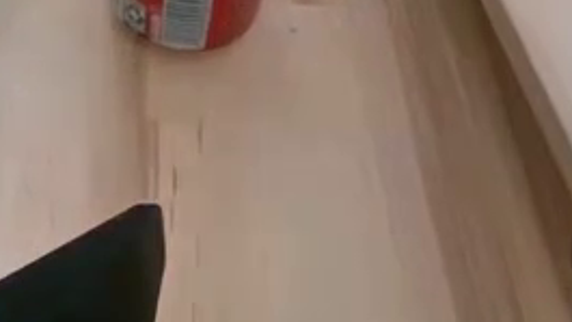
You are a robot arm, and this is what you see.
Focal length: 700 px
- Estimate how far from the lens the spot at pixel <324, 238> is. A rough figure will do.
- Roughly 27 centimeters.
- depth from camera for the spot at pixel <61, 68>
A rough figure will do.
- Somewhere near 28 centimeters.
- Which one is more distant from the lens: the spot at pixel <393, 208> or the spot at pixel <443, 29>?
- the spot at pixel <443, 29>
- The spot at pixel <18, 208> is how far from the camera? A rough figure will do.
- I'd estimate 25 centimeters.
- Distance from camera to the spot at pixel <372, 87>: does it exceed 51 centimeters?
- nope
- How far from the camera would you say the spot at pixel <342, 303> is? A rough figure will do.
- I'd say 26 centimeters.
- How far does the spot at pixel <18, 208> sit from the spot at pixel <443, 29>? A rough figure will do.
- They're about 21 centimeters apart.
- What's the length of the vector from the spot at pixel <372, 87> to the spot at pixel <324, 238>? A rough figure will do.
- Roughly 8 centimeters in a straight line.
